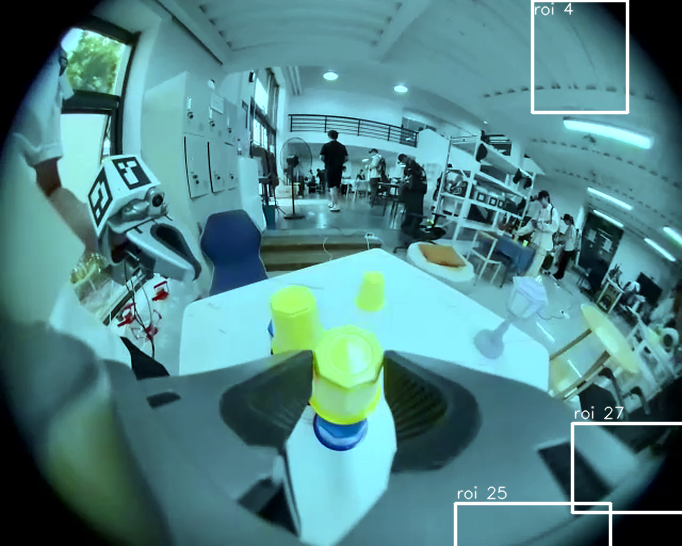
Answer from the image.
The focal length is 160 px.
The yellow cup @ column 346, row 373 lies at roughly 0.3 feet from the camera.
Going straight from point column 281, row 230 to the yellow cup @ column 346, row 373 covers 8.3 feet.
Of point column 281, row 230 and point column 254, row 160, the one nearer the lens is point column 254, row 160.
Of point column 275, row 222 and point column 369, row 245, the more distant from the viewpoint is point column 275, row 222.
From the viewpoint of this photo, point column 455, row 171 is 6.5 feet away.
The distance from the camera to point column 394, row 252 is 8.1 feet.
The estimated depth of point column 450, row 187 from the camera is 7.0 feet.
